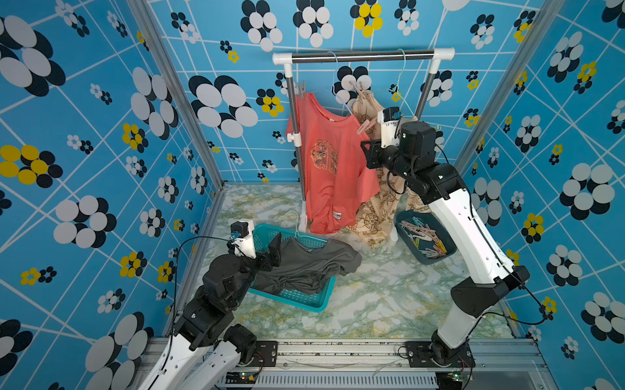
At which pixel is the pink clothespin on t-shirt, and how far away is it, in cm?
(363, 91), 82.1 cm
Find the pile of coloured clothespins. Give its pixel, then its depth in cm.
(423, 237), 101.5 cm
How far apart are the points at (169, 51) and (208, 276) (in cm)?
79.4
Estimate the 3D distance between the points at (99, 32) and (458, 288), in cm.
103.6
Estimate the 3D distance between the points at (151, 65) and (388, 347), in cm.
119.2
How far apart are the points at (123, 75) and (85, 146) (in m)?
0.261
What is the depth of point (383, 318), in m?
0.825
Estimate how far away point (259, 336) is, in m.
0.789
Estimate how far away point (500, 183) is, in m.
0.928
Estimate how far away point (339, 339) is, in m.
0.788
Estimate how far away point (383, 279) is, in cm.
91.1
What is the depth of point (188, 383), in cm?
54.4
